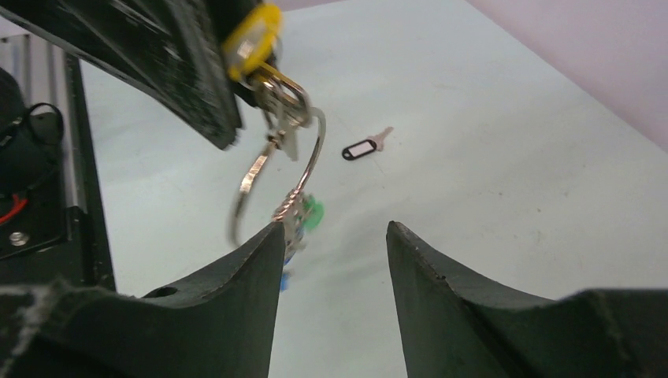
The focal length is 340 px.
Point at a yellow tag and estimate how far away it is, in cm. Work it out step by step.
Position in the image: (253, 31)
Opposite edges: (237, 27), (268, 56)
Size in pixels = √((268 − 237)² + (56 − 27)²) = 42 px
Real size ≈ 1.3 cm
Depth = focal length × real size ÷ size in pixels = 340 × 1.3 ÷ 42 = 10.5 cm
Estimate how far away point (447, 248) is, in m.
0.368
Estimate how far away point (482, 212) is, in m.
0.398
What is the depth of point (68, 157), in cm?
40.3
